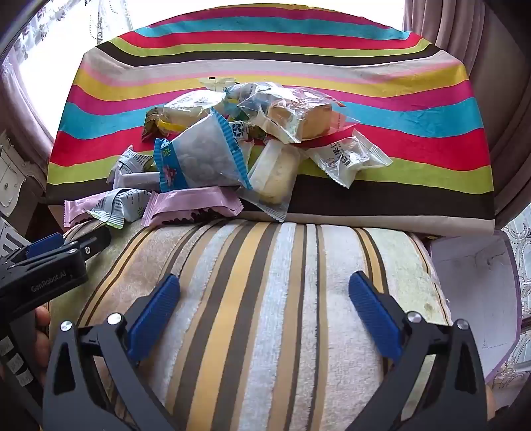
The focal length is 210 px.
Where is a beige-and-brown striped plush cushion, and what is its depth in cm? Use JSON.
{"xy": [266, 343], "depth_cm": 8.2}
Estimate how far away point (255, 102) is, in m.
0.191
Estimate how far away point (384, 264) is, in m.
0.126
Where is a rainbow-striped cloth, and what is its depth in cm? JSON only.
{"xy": [410, 96], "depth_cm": 26.7}
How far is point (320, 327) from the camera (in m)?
0.089
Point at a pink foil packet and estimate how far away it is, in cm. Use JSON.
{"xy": [185, 204], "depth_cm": 15.6}
